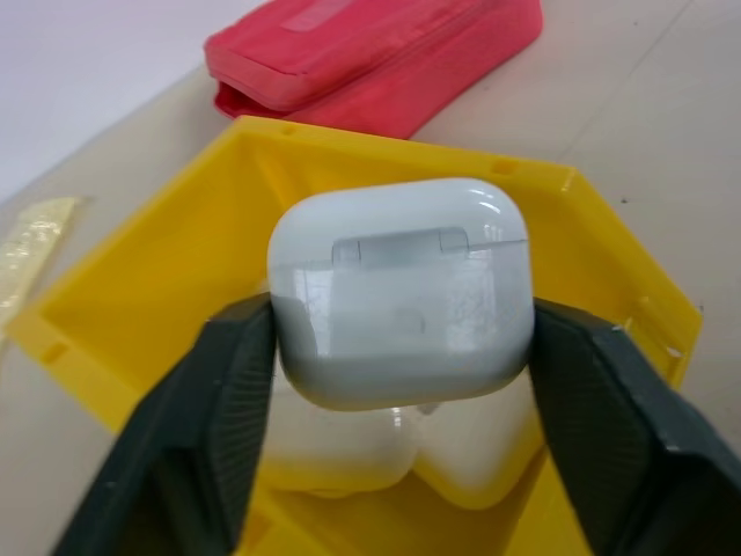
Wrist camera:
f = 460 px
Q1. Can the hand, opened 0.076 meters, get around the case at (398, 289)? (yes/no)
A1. yes

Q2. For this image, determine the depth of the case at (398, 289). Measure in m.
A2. 0.086 meters

